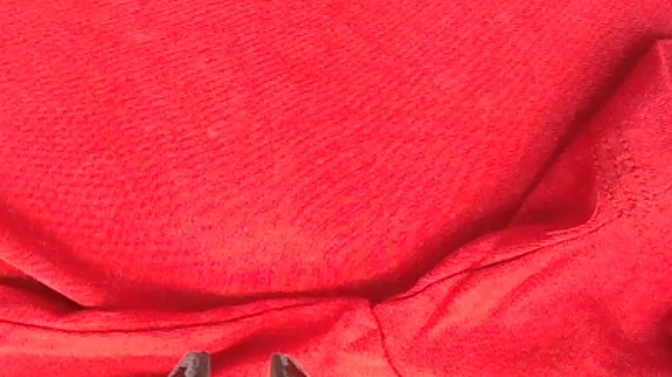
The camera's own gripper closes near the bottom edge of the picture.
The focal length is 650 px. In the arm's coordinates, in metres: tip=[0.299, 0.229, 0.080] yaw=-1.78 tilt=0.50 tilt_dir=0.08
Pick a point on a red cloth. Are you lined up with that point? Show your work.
Red cloth: at (48, 139)
Where the gripper would land: (268, 272)
Offset right in the image ~ -0.067 m
Offset up in the image ~ 0.041 m
Image right, in the arm's axes = (cos(yaw), sin(yaw)) = (cos(-1.78), sin(-1.78)) = (-0.208, -0.978)
Image up, in the arm's axes = (-sin(yaw), cos(yaw)) = (0.978, -0.208)
Move = offset right * image right + offset up * image up = -0.067 * (-0.208, -0.978) + 0.041 * (0.978, -0.208) = (0.054, 0.057) m
New position = tip + move = (0.299, 0.229) + (0.054, 0.057) = (0.353, 0.286) m
Distance to move = sqrt(0.054**2 + 0.057**2) = 0.079 m
Lined up (within 0.02 m)? 0.079 >= 0.02, so no
